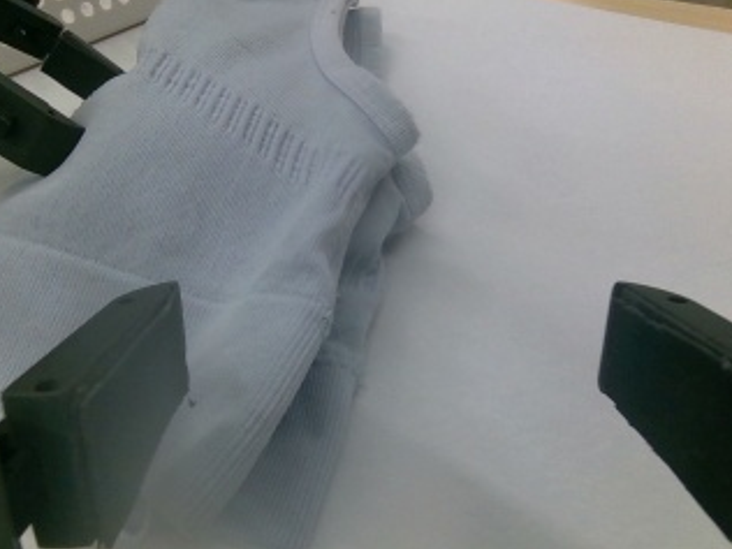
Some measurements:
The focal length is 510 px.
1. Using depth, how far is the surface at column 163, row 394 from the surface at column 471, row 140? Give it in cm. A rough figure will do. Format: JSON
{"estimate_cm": 21}
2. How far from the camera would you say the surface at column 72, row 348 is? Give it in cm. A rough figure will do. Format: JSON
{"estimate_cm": 7}
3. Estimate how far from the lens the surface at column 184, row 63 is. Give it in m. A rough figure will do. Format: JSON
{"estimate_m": 0.19}
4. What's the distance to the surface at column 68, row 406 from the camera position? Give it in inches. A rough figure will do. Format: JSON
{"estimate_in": 2}
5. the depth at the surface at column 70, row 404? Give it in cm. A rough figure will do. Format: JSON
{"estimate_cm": 6}
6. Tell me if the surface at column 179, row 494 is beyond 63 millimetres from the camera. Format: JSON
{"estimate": true}
